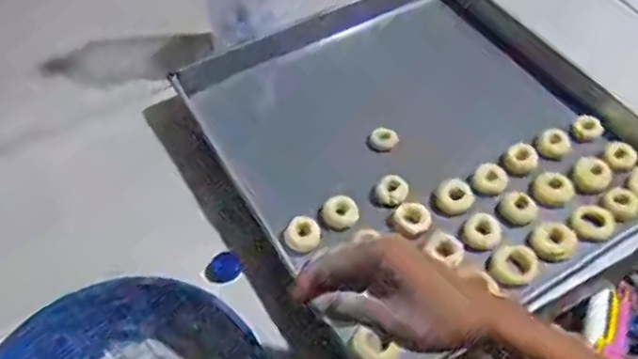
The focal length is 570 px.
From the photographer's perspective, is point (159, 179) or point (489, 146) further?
point (159, 179)

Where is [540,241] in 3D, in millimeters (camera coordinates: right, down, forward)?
(240, 68, 621)

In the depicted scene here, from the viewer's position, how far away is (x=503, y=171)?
2.217 feet

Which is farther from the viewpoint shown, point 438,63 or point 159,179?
point 159,179

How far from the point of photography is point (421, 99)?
72.4cm

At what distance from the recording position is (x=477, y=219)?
0.64 meters

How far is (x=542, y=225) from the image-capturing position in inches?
24.70

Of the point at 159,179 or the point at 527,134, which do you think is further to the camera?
the point at 159,179

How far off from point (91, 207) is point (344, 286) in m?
0.48

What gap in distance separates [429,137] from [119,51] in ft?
1.50

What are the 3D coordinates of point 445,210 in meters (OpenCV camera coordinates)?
(0.145, 0.035, 0.657)

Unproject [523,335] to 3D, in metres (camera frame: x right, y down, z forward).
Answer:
(0.147, 0.112, 0.411)

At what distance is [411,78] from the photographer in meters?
0.72

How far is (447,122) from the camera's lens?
0.73 meters

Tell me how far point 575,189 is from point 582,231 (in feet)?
0.19

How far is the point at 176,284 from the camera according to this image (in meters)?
0.54

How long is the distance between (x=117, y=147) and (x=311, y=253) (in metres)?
0.36

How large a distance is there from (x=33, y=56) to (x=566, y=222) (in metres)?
0.73

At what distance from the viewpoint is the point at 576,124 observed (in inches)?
28.18

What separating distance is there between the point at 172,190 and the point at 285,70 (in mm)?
241

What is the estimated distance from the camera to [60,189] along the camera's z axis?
0.77m
